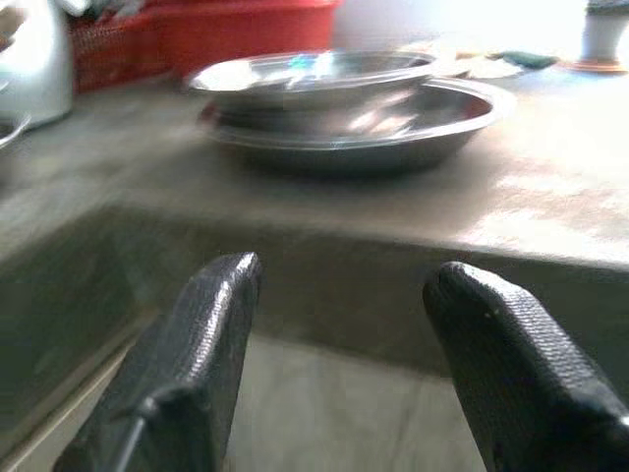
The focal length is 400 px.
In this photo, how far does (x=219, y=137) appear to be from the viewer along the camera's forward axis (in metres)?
0.220

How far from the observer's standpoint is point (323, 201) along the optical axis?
0.660ft

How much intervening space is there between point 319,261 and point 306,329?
4.9 centimetres

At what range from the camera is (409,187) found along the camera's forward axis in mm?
211

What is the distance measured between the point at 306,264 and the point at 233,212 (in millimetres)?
44

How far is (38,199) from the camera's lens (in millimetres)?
226

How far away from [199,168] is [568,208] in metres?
0.206

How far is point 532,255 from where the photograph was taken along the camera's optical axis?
15.2 cm

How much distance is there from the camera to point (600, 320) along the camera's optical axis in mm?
150

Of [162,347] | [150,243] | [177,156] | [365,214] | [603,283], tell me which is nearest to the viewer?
[162,347]

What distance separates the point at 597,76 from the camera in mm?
448

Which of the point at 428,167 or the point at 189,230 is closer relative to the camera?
the point at 189,230

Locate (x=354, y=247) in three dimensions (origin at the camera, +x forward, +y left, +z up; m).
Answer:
(0.176, -0.015, -0.005)

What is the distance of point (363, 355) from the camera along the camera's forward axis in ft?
0.698

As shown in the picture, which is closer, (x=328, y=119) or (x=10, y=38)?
(x=328, y=119)

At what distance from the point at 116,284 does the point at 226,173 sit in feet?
0.297

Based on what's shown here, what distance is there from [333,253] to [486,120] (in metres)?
0.116

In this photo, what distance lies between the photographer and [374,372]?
8.81 inches

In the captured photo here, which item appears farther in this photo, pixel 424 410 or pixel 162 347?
pixel 424 410

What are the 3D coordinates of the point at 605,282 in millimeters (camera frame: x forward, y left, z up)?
(144, -103, -17)

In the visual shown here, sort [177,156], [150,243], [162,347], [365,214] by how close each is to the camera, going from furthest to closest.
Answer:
[177,156]
[150,243]
[365,214]
[162,347]

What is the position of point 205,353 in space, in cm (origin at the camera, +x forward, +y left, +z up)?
(6.0, 1.7, -1.8)

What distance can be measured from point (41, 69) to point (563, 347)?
0.425m
